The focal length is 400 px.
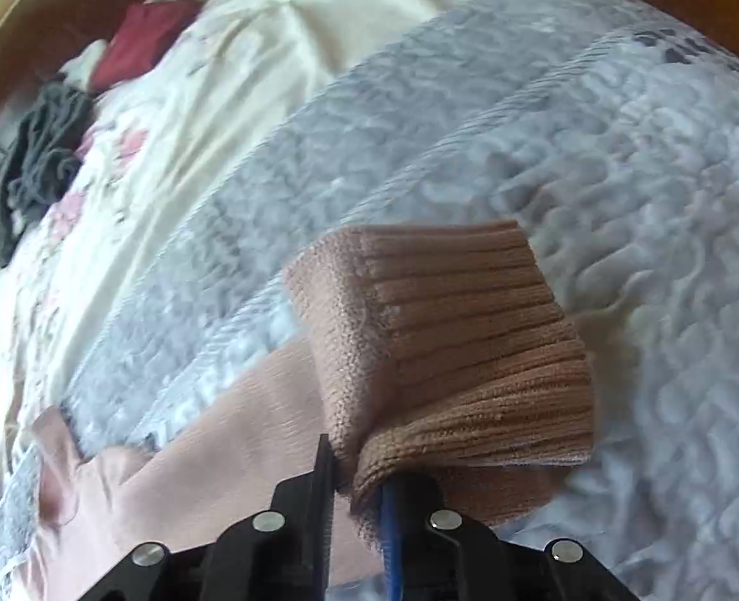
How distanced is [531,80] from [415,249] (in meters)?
0.16

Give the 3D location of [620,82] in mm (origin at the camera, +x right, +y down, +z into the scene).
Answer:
(143, -129, 168)

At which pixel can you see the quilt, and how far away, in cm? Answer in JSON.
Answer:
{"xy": [676, 265], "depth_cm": 13.1}

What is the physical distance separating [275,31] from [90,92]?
0.81 metres

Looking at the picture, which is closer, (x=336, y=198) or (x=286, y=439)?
(x=286, y=439)

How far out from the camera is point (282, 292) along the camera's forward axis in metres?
0.23

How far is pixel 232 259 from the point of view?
10.88 inches

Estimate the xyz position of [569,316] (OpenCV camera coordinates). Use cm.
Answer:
(8.2, 0.5, 14.8)

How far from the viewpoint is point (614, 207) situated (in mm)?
152

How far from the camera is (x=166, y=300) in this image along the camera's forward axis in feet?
1.02

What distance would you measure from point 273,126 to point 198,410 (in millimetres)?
244

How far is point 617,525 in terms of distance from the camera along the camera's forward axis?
0.364ft

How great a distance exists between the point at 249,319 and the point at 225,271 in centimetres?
5.5

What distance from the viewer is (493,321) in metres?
0.12

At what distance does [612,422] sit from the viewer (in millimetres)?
127

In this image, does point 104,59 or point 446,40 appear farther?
point 104,59

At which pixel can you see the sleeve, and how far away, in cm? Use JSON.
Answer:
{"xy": [225, 453], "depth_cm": 19.8}

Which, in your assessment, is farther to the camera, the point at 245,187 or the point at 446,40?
the point at 245,187

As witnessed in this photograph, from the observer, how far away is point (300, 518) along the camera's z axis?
72 millimetres
